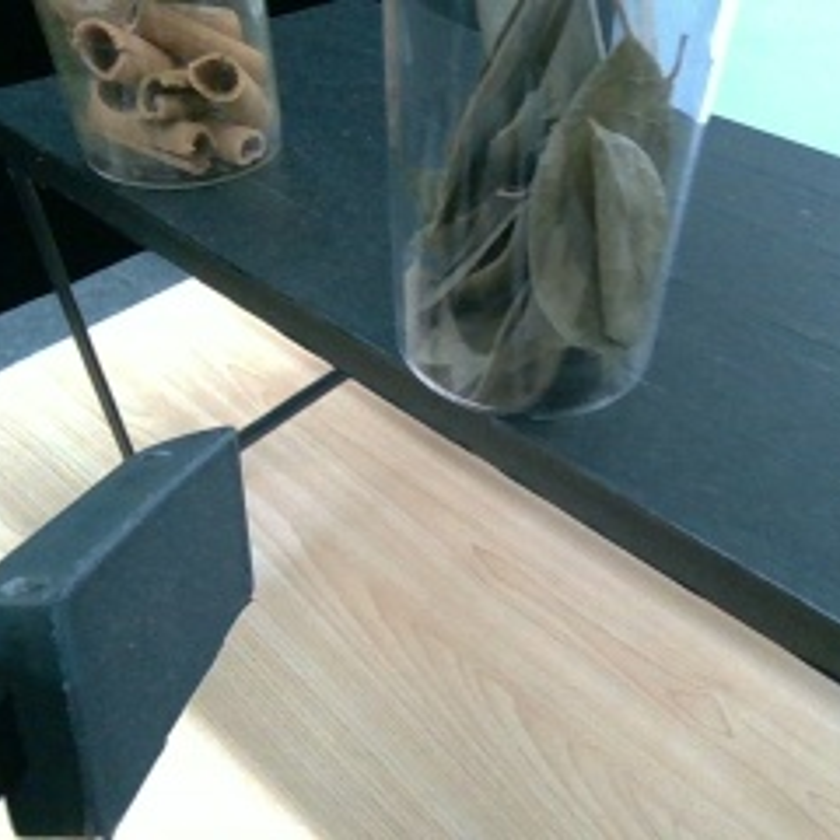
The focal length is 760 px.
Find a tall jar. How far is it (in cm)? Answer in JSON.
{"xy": [551, 92], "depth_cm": 12.8}
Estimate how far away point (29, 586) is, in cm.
6.2
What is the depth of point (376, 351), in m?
0.189
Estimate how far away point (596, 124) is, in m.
0.130
